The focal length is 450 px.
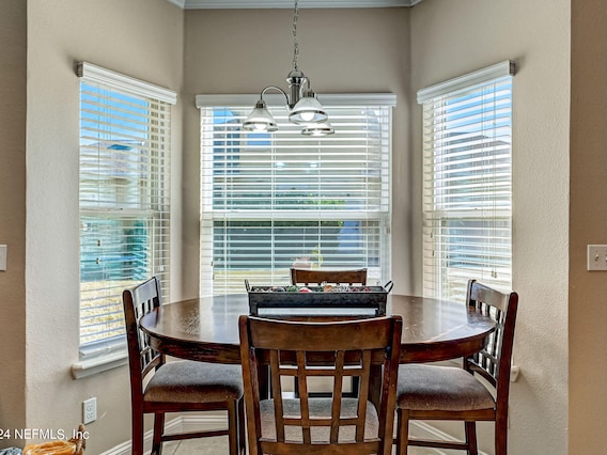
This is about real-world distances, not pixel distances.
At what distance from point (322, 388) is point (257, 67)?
200cm

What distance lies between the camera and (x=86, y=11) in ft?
7.45

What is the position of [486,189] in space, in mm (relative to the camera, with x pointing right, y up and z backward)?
(964, 200, -2365)

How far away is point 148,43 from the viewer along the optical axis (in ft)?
8.61

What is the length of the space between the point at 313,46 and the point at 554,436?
2441 mm

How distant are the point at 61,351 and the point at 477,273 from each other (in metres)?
2.12

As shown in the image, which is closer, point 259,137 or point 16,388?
point 16,388

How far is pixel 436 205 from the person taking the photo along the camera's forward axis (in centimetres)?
268

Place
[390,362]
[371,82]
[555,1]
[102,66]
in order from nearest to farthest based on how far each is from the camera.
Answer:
1. [390,362]
2. [555,1]
3. [102,66]
4. [371,82]

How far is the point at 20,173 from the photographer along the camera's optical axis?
2.00m

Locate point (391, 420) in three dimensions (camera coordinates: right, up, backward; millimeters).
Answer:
(263, -575, -1347)

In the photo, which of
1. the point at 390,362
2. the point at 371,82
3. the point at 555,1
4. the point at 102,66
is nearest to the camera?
the point at 390,362

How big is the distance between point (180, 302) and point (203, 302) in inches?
4.6

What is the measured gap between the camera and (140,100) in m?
2.61

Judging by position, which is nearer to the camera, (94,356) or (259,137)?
(94,356)

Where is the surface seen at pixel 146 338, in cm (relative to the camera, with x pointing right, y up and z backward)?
(-59, -41, -171)

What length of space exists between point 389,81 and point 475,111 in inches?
23.7

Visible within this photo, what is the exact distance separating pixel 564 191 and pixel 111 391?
2.39 meters

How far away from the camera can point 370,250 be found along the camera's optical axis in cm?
285

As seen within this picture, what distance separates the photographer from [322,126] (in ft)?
6.92

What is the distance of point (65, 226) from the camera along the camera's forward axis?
219 cm

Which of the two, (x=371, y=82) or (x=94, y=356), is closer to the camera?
(x=94, y=356)

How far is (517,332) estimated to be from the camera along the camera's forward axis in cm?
215
